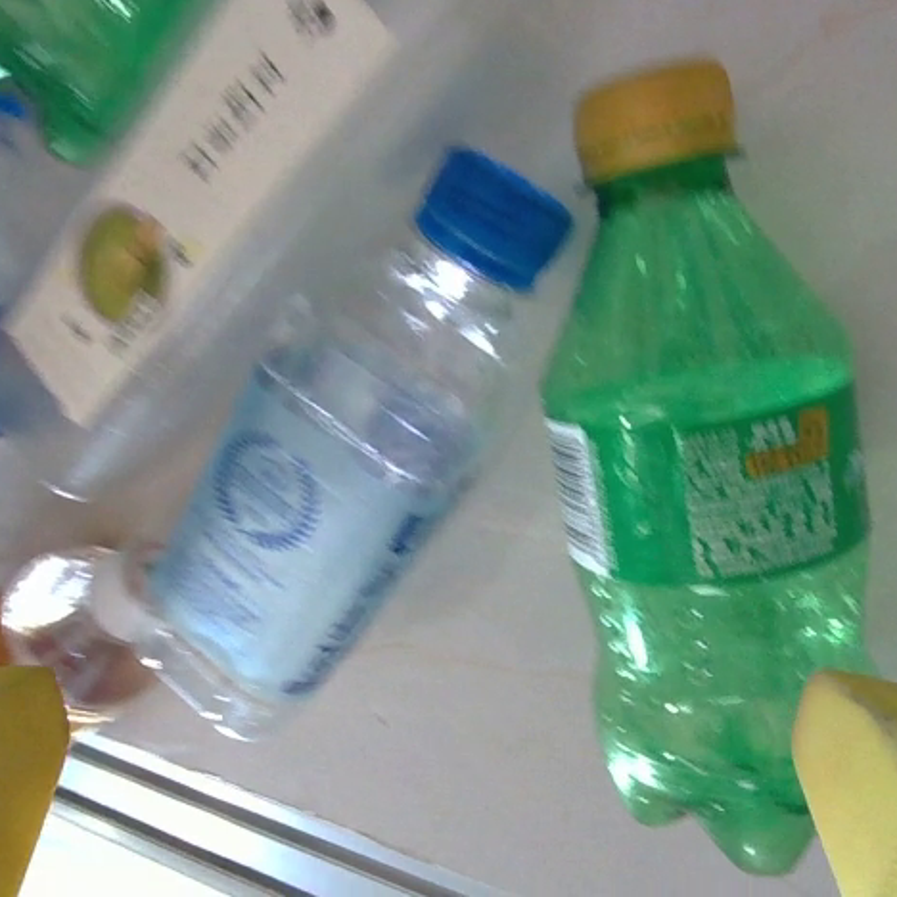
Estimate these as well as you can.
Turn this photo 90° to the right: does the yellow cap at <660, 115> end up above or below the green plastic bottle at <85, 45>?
below
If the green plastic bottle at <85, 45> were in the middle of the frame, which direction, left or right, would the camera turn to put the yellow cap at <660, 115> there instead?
right
